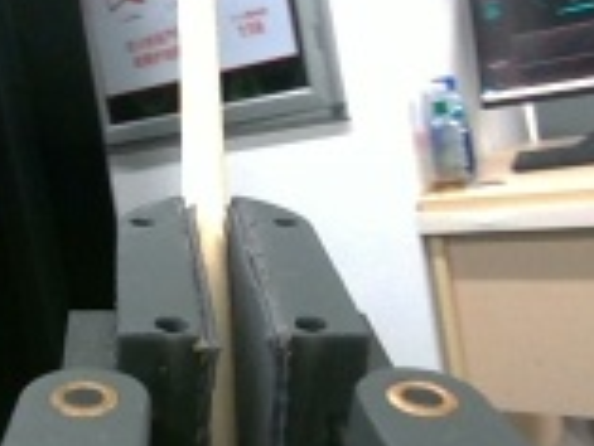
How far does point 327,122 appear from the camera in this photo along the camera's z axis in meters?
1.629

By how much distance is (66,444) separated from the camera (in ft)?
0.203

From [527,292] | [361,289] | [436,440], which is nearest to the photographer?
[436,440]

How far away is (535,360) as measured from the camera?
1580 millimetres

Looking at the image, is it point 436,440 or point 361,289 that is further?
point 361,289

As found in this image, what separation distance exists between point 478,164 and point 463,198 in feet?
0.549

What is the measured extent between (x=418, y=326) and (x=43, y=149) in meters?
0.823

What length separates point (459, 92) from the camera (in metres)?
1.779

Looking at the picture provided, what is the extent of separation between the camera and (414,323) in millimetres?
1660

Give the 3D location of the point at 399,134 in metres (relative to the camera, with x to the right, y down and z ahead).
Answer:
(0.179, -0.165, 1.578)

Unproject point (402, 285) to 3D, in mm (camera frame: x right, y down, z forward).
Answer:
(194, 119, 1650)

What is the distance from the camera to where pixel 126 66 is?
179.0 cm

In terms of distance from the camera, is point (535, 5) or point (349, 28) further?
point (535, 5)

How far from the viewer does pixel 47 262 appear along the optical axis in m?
1.650

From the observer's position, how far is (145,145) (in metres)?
1.836

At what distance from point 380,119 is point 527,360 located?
1.675 feet

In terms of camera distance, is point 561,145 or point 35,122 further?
point 561,145

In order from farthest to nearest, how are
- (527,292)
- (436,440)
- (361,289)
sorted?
(361,289) → (527,292) → (436,440)

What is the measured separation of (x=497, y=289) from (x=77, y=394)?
155.1cm

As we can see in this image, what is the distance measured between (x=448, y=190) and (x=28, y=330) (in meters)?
0.900

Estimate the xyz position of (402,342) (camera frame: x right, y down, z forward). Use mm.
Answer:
(198, 233, 1682)

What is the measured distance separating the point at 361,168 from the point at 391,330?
1.079 feet

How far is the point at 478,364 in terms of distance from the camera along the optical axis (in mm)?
1634
